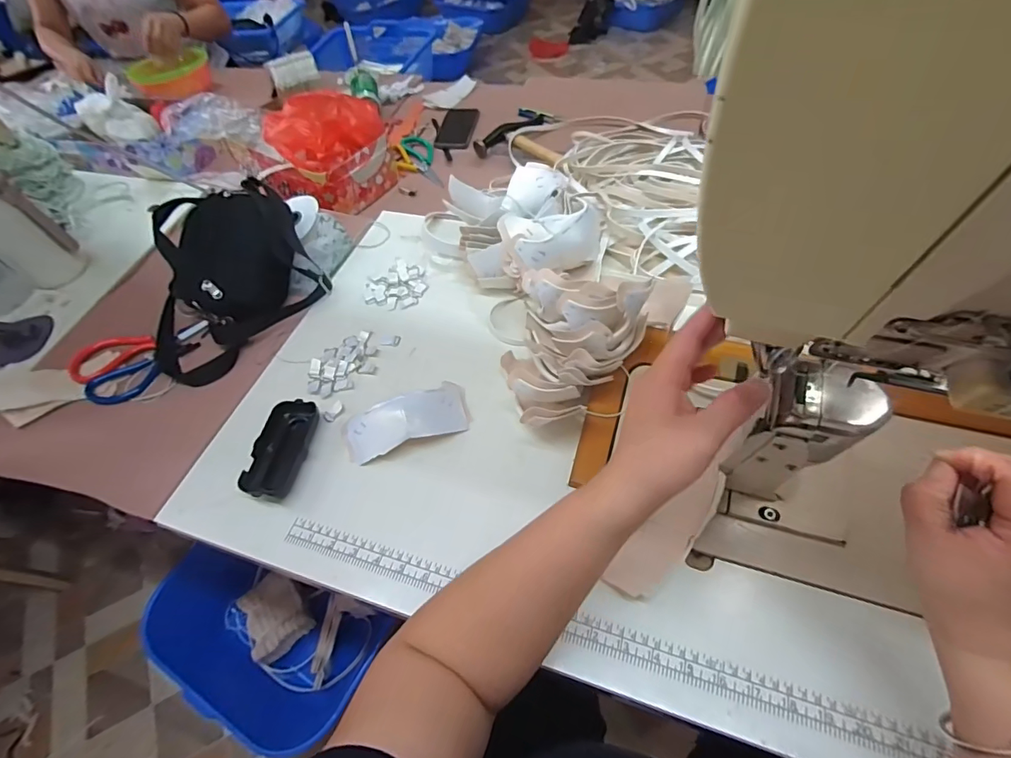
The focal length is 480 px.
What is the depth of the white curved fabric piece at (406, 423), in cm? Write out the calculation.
Edge pixels: (346, 441), (465, 401)
Actual size ≈ 13.8 cm
Apparent size = √((465 − 346)² + (441 − 401)²) = 126 px
Depth = focal length × actual size ÷ apparent size = 480 × 13.8 ÷ 126 = 52.6 cm
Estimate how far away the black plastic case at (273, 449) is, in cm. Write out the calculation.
Edge pixels: (303, 400), (256, 497)
Actual size ≈ 11.8 cm
Apparent size = √((303 − 256)² + (497 − 400)²) = 108 px
Depth = focal length × actual size ÷ apparent size = 480 × 11.8 ÷ 108 = 52.4 cm
